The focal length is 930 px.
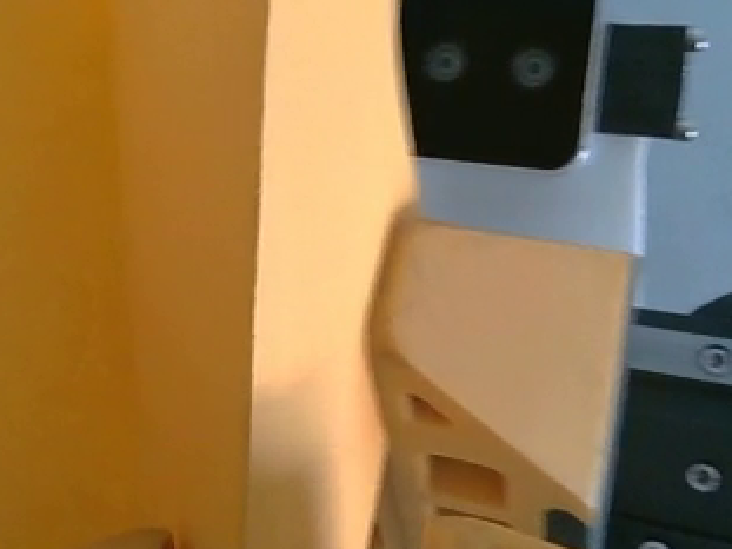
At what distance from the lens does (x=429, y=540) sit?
0.293 ft

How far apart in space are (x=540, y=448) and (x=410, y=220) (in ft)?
0.097

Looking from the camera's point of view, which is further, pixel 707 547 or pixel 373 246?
pixel 707 547

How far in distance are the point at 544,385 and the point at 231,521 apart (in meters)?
0.041

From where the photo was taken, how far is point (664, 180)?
76.3 cm

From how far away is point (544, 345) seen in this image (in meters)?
0.111

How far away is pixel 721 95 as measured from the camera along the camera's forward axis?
755mm

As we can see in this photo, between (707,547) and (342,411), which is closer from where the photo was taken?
(342,411)

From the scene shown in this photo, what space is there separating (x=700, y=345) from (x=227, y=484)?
11.9 cm

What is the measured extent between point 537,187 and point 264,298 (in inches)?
4.68

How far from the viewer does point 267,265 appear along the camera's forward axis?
0.081 metres

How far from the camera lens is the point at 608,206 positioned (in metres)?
0.188

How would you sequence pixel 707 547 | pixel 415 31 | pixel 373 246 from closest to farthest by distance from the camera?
pixel 373 246 < pixel 707 547 < pixel 415 31

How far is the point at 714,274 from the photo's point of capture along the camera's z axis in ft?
2.518

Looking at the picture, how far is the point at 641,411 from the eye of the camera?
0.569ft

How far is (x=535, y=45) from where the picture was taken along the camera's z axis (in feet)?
0.617

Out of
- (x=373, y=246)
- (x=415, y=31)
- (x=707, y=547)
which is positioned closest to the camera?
(x=373, y=246)

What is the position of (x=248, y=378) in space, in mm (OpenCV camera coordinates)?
(-11, 9, 83)

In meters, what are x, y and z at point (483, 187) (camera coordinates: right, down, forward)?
(0.024, -0.018, 0.193)

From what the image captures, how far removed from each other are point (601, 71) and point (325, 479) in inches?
4.75

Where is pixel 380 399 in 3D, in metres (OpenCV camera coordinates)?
(0.001, 0.014, 0.110)

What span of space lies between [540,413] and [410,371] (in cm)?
1.7

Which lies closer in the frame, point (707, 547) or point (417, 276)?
point (417, 276)
